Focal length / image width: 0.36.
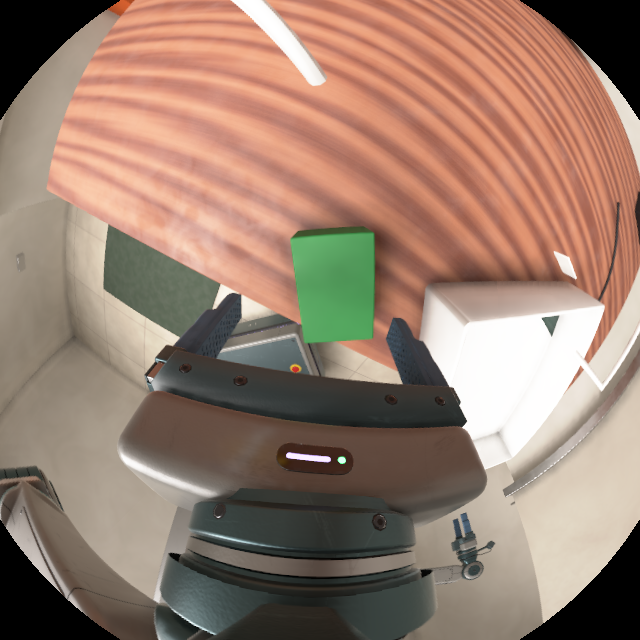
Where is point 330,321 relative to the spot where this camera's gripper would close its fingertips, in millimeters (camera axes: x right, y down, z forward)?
(14, 4, 81)

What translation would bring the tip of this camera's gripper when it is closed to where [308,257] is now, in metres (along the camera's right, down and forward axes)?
(-0.008, -0.058, 0.048)

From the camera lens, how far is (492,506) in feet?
3.309

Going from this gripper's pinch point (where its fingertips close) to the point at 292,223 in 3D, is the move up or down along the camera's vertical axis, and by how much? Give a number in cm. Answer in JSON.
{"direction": "up", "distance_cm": 11.2}

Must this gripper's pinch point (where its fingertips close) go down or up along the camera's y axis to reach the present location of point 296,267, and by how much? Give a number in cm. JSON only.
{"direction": "up", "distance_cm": 4.9}

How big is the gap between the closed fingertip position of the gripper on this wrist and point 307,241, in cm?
8.2

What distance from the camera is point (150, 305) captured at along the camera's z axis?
1.129 m

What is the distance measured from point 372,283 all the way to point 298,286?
0.245 ft

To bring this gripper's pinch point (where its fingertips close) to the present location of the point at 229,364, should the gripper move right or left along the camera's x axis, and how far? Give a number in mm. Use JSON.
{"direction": "left", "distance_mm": 29}

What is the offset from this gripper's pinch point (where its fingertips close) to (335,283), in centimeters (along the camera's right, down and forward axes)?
(1.8, -3.4, 6.0)

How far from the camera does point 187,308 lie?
113.5 cm

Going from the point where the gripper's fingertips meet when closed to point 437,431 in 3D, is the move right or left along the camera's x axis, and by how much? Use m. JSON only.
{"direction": "right", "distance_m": 0.040}

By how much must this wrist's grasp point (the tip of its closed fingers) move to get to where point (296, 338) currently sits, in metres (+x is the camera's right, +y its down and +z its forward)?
(-0.092, 0.077, 0.745)

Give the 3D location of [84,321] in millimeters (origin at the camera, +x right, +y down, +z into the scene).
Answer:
(-2064, 13, 1222)

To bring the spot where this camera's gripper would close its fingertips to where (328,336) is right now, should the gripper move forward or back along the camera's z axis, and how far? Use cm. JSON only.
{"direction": "forward", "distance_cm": 9.1}

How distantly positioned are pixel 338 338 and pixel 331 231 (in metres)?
0.117

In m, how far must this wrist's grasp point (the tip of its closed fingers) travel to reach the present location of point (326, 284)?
0.070

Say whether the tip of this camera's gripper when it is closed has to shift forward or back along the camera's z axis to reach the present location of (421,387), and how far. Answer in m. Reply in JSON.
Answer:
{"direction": "back", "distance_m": 0.085}

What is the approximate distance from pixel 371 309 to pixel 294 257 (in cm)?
9.6

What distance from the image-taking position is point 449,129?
0.581 ft
